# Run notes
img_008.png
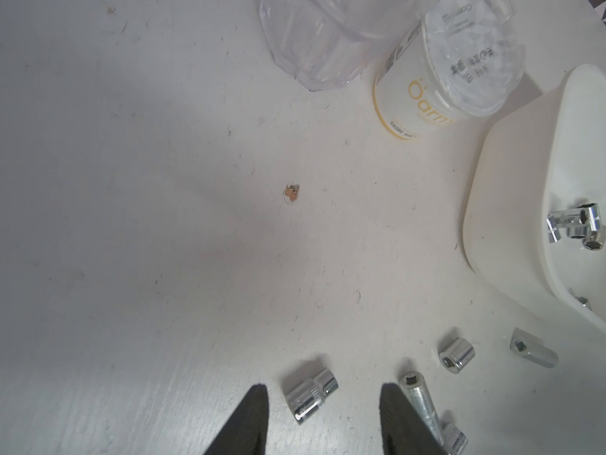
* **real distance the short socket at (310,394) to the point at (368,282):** 7.8 centimetres
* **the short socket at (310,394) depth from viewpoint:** 16.2 centimetres
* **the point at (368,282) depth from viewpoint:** 18.6 centimetres
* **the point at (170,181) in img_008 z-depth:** 14.4 centimetres
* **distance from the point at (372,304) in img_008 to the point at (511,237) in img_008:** 9.9 centimetres
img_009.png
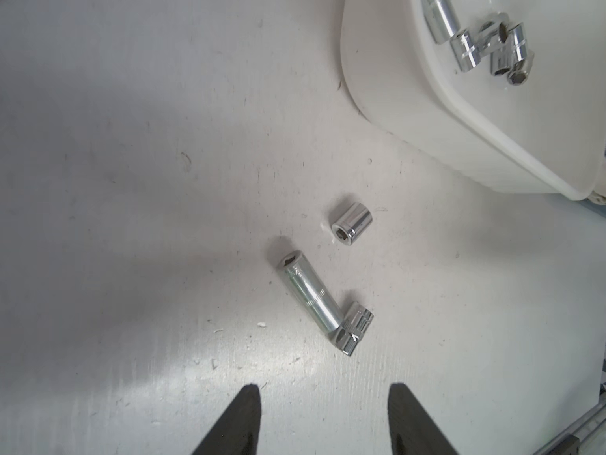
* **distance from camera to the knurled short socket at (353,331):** 16.7 centimetres
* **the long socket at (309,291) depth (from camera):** 14.8 centimetres
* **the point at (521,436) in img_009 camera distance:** 31.5 centimetres
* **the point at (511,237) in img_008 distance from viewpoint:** 17.2 centimetres
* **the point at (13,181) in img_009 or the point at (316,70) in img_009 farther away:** the point at (316,70) in img_009
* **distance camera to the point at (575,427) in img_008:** 27.3 centimetres
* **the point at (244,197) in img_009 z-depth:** 14.3 centimetres
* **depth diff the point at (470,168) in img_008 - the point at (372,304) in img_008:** 4.9 centimetres
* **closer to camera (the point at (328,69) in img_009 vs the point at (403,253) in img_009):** the point at (328,69) in img_009
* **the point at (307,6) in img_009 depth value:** 15.7 centimetres
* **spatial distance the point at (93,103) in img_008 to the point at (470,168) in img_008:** 27.1 centimetres
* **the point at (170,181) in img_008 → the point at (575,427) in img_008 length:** 44.8 centimetres
